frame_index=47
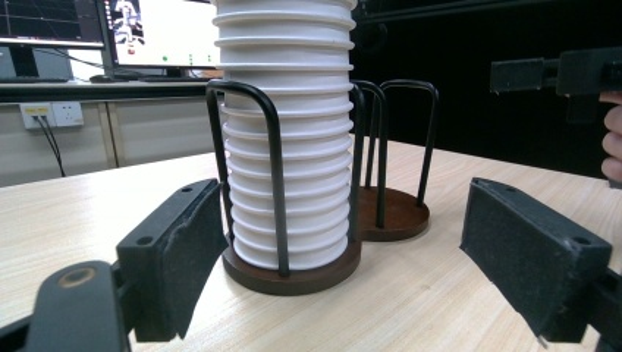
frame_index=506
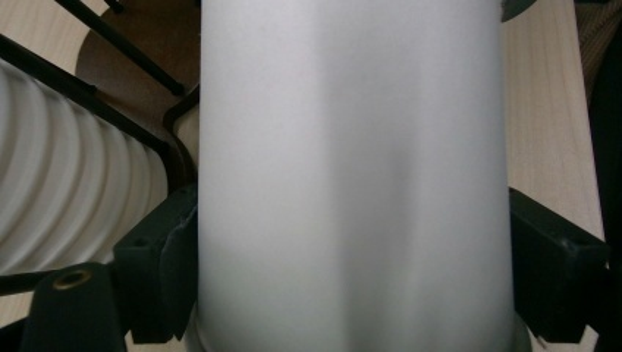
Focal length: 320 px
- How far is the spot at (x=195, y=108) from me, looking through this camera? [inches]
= 7.8
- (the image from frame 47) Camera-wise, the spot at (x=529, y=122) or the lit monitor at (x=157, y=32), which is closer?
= spot at (x=529, y=122)
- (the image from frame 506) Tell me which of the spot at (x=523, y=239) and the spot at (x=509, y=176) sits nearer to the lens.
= spot at (x=523, y=239)
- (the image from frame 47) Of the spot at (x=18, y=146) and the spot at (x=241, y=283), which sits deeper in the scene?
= spot at (x=18, y=146)
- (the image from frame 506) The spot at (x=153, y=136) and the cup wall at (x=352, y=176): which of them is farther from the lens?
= spot at (x=153, y=136)
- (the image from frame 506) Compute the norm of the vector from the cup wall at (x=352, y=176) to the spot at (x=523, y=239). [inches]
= 1.6
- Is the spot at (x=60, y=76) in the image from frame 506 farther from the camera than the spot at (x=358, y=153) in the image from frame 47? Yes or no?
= no
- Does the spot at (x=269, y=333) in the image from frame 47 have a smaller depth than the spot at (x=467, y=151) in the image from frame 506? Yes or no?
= no
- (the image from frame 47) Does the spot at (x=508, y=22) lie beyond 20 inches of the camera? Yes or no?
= yes
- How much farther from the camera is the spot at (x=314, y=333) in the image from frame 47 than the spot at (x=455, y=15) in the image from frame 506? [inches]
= 5.0
